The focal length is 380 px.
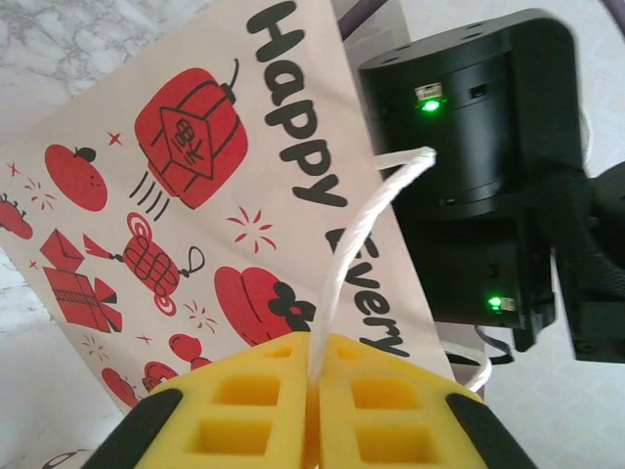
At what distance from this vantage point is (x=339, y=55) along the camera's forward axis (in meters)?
0.118

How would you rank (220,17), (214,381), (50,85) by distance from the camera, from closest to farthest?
(214,381) < (220,17) < (50,85)

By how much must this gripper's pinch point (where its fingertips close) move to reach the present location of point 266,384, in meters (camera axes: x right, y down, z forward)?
(-0.009, -0.002, -0.025)

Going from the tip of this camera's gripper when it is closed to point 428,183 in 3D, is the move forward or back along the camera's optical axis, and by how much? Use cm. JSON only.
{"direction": "forward", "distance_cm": 3.9}

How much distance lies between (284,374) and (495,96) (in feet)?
0.347

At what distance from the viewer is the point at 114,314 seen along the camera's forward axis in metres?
0.240

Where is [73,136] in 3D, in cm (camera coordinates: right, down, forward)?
(-11.5, -4.7, 18.3)

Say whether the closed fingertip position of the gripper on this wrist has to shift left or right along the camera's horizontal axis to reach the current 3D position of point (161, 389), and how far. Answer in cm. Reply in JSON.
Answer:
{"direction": "left", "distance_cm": 2.6}

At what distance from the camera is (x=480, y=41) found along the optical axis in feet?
0.373

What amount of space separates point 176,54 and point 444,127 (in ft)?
0.328

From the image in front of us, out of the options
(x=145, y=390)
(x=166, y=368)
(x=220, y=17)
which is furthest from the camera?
(x=145, y=390)

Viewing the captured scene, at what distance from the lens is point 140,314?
229 millimetres

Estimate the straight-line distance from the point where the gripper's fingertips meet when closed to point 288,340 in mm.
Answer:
14

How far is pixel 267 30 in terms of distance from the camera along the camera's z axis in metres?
0.123

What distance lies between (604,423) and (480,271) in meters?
0.632

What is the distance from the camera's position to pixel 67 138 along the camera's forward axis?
185 mm

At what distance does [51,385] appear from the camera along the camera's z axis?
10.34 inches

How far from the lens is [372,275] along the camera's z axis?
0.151 meters

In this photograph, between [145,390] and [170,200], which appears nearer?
[170,200]

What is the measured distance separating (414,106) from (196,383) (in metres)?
0.104

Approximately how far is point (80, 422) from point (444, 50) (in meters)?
0.325

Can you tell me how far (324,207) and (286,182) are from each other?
17 mm

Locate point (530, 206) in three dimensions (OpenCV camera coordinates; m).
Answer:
(0.075, -0.009, 0.129)

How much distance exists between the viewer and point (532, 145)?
0.407 feet

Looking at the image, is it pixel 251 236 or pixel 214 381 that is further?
pixel 251 236

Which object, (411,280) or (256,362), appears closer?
(256,362)

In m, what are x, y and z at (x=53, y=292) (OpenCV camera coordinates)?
(-0.176, 0.041, 0.258)
